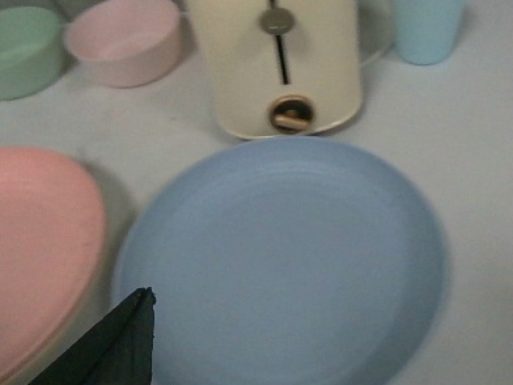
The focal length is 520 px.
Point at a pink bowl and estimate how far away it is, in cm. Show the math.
Location: (124, 39)
Edges: (64, 41), (179, 41)
Apparent size = 179 - 64 = 115 px
Actual size ≈ 11.6 cm
Depth = focal length × actual size / apparent size = 520 × 11.6 / 115 = 52.5 cm
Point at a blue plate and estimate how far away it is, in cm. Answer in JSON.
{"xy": [291, 256], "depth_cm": 38.3}
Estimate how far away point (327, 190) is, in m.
0.418
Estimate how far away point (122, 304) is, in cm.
9.1
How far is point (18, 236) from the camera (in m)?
0.418
